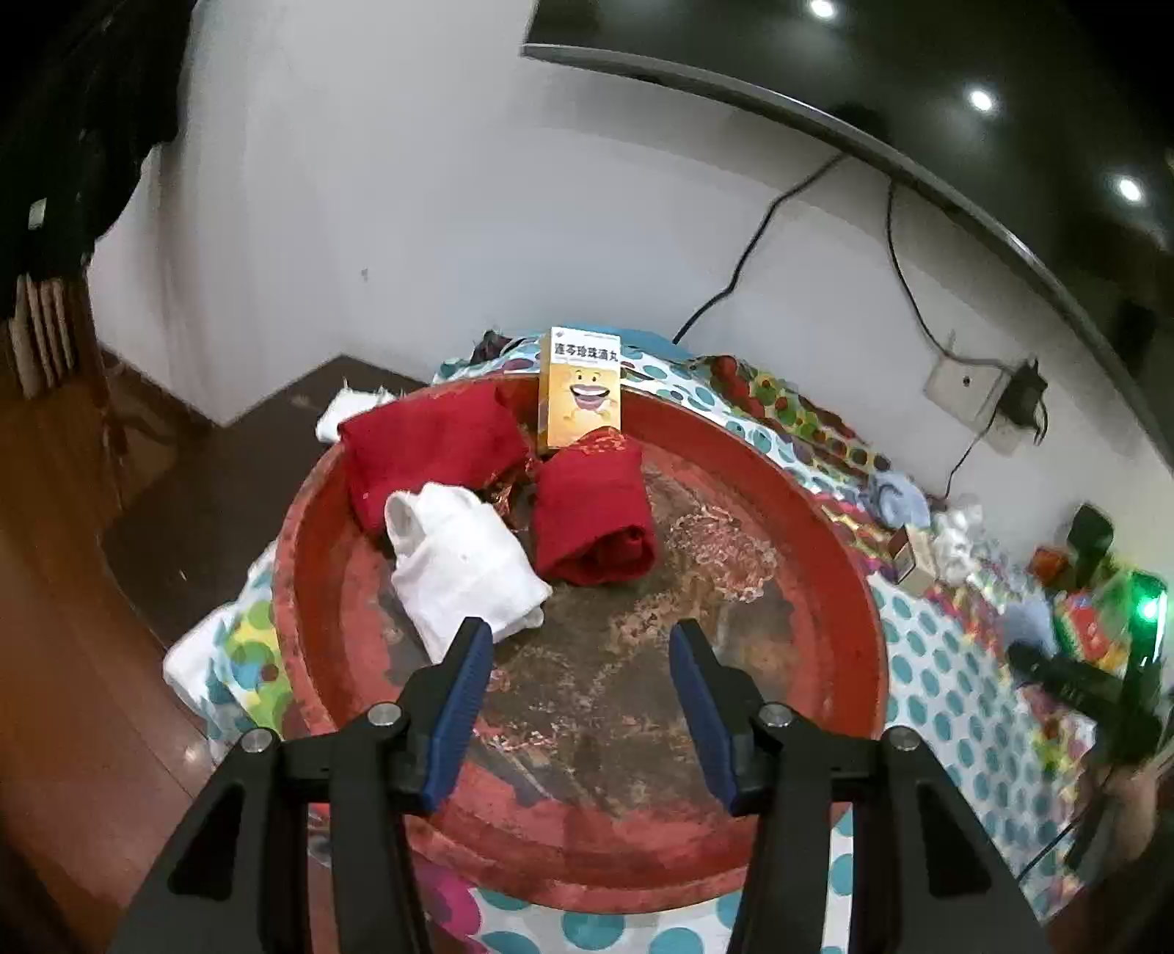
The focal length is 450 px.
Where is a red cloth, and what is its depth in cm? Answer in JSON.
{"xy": [593, 514], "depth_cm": 21.7}
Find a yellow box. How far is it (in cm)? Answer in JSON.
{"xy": [580, 362], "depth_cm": 28.8}
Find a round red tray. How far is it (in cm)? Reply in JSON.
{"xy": [580, 803], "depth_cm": 15.0}
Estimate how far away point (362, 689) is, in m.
0.161
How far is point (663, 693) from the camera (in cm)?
19.8
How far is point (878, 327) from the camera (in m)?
0.371
